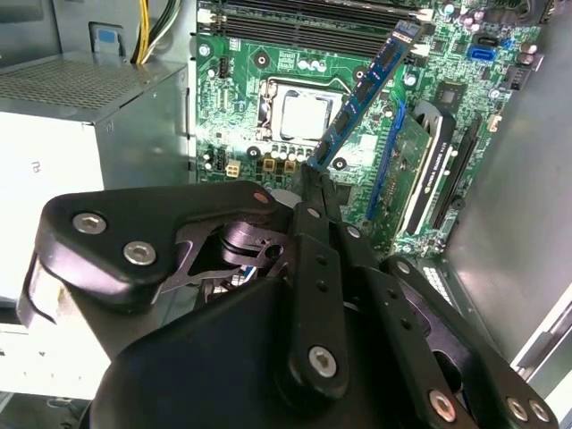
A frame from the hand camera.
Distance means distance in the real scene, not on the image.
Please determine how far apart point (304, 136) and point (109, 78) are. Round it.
~6 inches
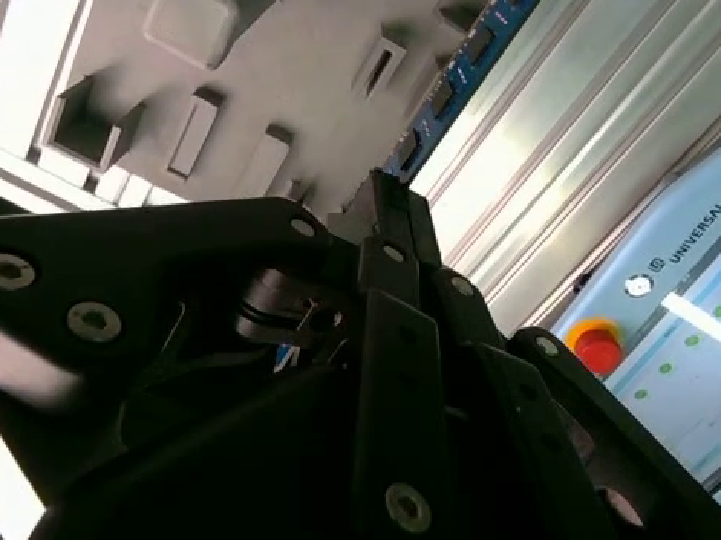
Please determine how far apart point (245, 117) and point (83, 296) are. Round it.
~12 inches
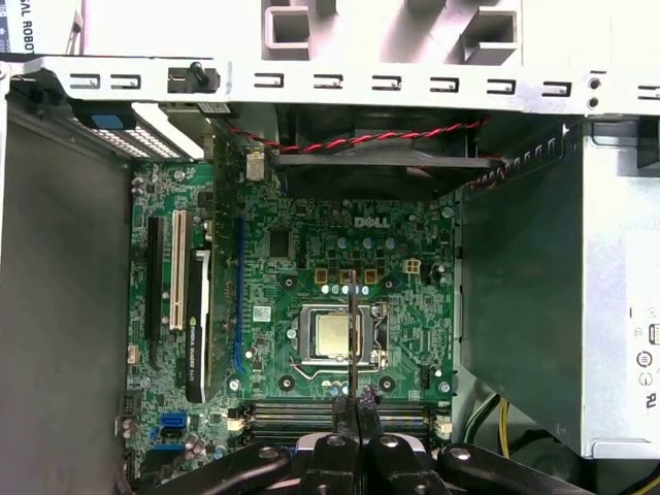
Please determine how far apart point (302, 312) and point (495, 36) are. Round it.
~10 inches
